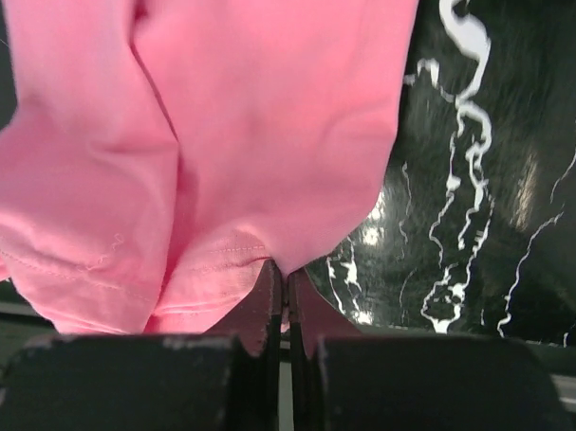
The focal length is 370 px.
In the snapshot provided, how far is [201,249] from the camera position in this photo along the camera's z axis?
16.4 centimetres

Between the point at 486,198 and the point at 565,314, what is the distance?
3.57 inches

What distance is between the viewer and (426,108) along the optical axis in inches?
7.32

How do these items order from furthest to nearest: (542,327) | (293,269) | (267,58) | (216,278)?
1. (542,327)
2. (267,58)
3. (216,278)
4. (293,269)

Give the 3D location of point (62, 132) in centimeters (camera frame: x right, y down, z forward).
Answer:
(-12.0, -4.4, 19.6)

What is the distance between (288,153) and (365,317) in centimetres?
12.3

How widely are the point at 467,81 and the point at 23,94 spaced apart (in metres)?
0.23

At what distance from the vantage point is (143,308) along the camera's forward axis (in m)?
0.17

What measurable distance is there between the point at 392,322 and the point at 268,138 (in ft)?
0.47

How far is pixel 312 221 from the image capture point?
0.17 metres

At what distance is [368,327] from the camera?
0.810 feet

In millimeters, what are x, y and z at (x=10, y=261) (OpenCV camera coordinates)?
(-119, 20, 158)

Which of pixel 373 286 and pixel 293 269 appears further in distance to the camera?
pixel 373 286

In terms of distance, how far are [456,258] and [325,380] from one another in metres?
0.20

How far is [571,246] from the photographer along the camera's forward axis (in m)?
0.20

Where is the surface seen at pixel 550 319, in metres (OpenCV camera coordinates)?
(0.158, 0.063, 0.219)

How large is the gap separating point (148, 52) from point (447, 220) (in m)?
0.18

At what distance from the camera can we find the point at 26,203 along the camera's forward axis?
16.6 cm

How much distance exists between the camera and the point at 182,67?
7.45 inches

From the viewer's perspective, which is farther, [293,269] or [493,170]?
[493,170]

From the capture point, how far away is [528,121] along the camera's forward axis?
0.18m

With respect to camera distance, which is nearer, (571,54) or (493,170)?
(571,54)

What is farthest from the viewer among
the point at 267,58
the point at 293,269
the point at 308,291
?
the point at 267,58
